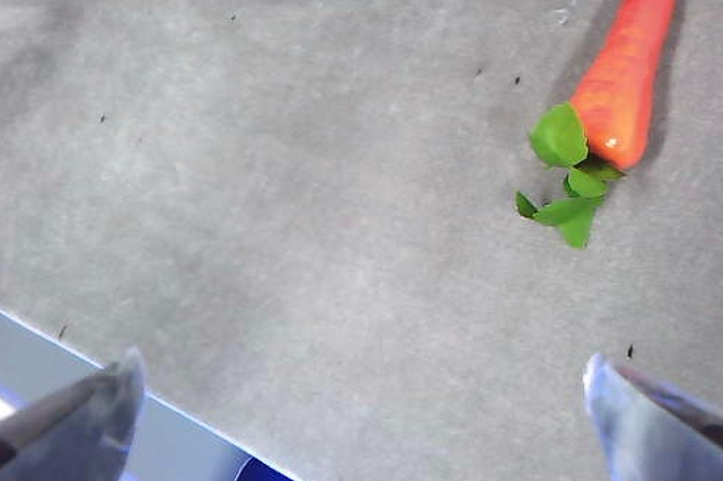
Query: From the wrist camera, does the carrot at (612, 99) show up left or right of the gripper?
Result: right
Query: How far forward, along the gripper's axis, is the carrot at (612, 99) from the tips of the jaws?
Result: about 0.207 m
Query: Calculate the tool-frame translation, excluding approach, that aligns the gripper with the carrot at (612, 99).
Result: right by 0.119 m, up by 0.026 m
